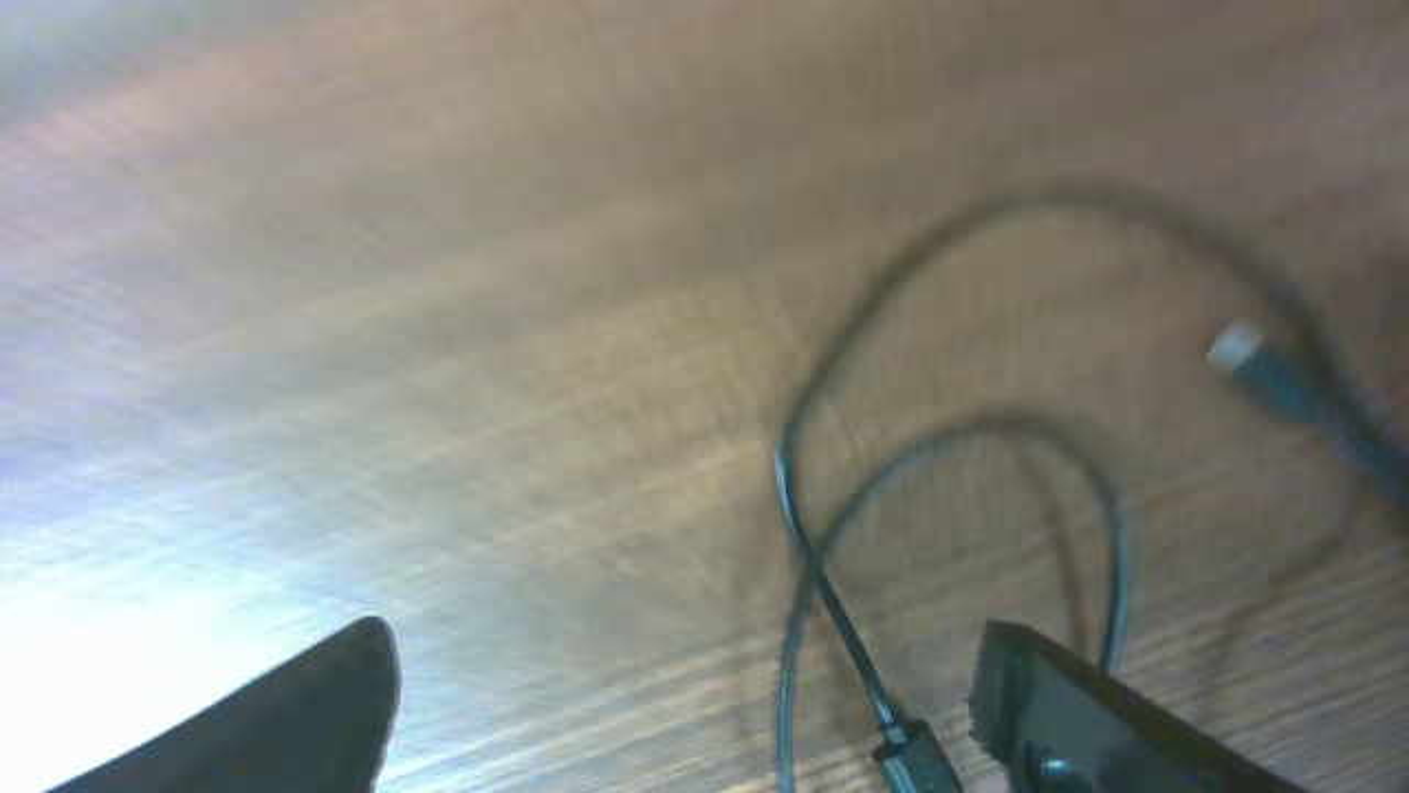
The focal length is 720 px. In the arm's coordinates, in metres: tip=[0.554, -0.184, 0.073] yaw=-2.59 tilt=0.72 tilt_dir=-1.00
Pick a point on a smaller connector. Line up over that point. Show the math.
Smaller connector: at (912, 747)
Spot straight below the gripper: (702, 635)
Offset right in the image ≈ 0.048 m
Offset up in the image ≈ -0.024 m
Image right, in the arm's axes = (cos(yaw), sin(yaw)) = (cos(-2.59), sin(-2.59)) = (-0.852, -0.524)
Image up, in the arm's axes = (-sin(yaw), cos(yaw)) = (0.524, -0.852)
Move = offset right × image right + offset up × image up = 0.048 × (-0.852, -0.524) + (-0.024) × (0.524, -0.852) = (-0.053, -0.005) m
New position = tip + move = (0.554, -0.184) + (-0.053, -0.005) = (0.501, -0.189) m
Length of the move = √((-0.053)² + (-0.005)²) = 0.053 m
Lined up before moving (within 0.02 m)? 0.053 ≥ 0.02, so no
